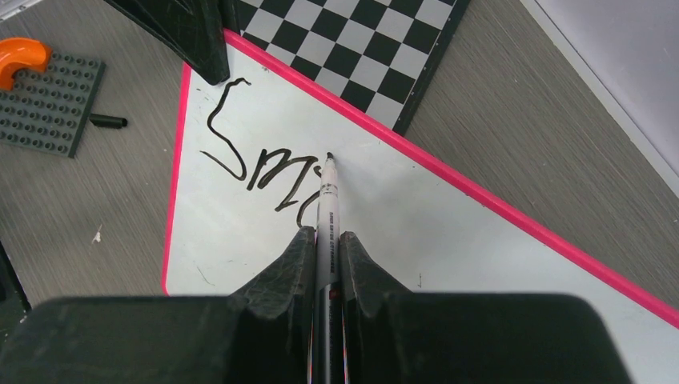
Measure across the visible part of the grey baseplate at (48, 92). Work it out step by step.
True size ≈ 12.6 cm
Opposite edges: (36, 149), (58, 52)
Apparent size = sqrt((58 - 36)^2 + (149 - 52)^2) = 99 px
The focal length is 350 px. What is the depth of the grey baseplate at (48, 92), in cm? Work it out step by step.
Distance = focal length * true size / apparent size = 350 * 12.6 / 99 = 44.5 cm
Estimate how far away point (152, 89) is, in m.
0.431
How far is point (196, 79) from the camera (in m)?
0.199
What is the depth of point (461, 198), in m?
0.166
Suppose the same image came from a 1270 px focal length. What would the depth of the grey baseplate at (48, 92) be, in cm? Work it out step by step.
Distance = focal length * true size / apparent size = 1270 * 12.6 / 99 = 161.6 cm
